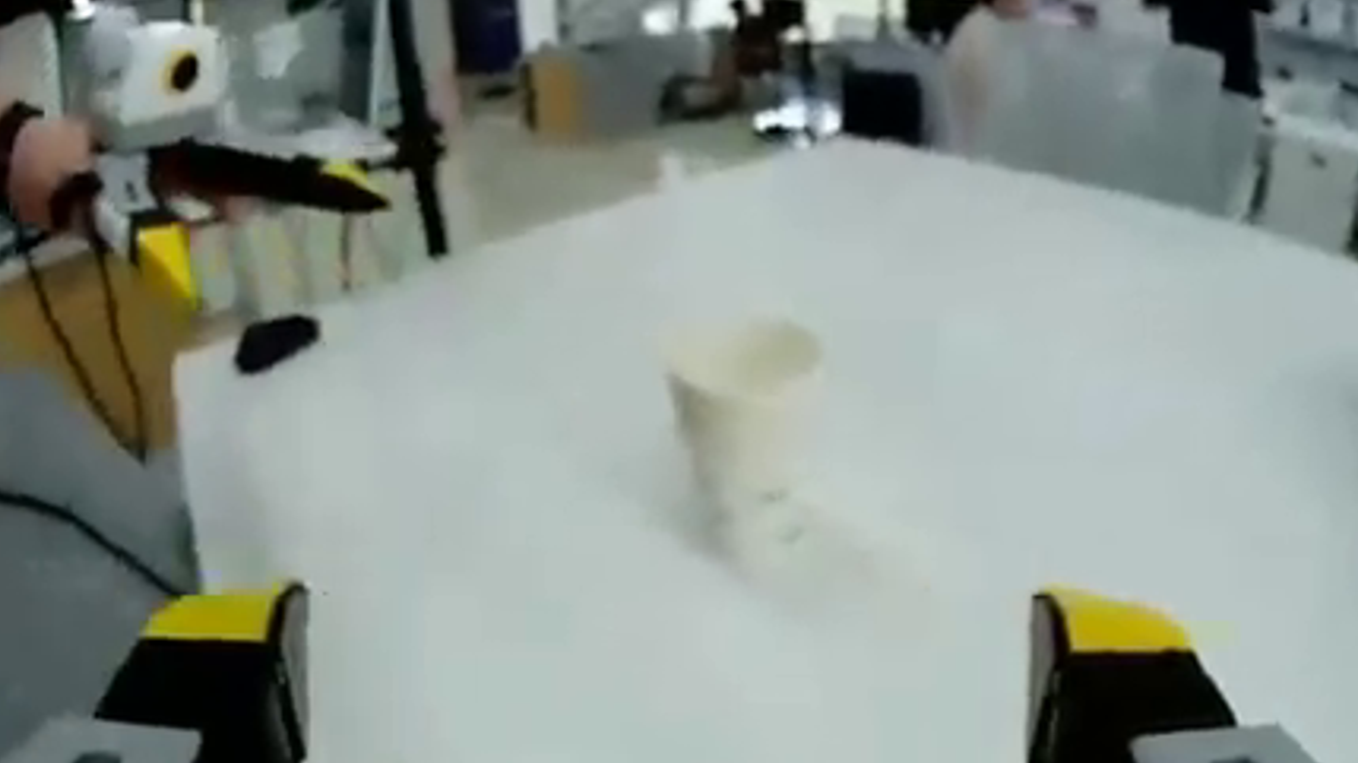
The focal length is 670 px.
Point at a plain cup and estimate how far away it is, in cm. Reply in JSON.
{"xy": [758, 425], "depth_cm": 28.0}
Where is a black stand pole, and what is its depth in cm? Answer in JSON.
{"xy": [419, 134], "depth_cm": 85.8}
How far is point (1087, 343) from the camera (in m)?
0.489
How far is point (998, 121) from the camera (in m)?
1.071
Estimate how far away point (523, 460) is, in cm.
42.1
